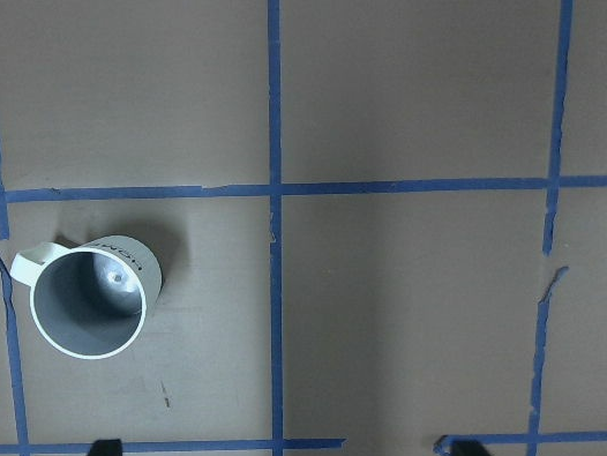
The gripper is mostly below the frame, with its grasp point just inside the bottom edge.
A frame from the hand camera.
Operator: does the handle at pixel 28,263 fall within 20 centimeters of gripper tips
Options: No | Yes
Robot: No
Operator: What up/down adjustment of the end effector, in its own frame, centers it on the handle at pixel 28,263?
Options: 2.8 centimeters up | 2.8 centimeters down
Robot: 2.8 centimeters up
